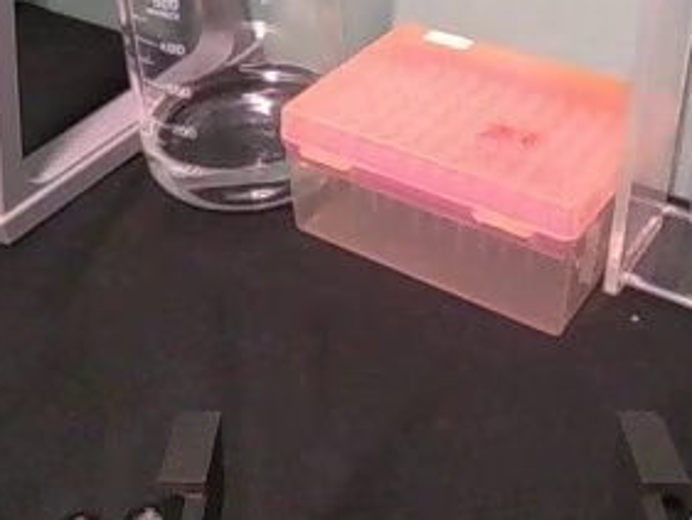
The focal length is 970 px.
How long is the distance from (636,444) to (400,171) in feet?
0.58

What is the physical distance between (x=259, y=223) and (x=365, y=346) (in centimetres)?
7.9

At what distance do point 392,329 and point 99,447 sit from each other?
9.9 centimetres

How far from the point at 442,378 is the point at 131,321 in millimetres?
108

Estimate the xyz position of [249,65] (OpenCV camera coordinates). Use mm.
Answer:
(-34, -70, 345)

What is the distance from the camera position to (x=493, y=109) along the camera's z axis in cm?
33.7

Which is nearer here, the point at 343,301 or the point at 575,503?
the point at 575,503

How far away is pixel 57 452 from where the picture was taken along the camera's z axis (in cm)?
29.7

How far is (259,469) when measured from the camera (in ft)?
0.95

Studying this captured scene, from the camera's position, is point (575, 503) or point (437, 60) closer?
point (575, 503)

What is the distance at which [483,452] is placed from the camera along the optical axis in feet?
0.95

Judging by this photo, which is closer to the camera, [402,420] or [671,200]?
[402,420]

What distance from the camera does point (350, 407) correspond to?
0.30 metres

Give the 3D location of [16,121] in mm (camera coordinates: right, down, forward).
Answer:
(-122, -51, 359)

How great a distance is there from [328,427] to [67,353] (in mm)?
93

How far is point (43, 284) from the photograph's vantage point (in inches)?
14.03

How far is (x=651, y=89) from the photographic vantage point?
1.019 feet

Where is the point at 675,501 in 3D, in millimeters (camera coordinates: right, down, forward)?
(50, 36, 151)

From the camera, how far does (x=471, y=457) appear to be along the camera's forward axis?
28.8 cm

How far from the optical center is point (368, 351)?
32.2 centimetres

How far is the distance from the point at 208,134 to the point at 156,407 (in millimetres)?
106
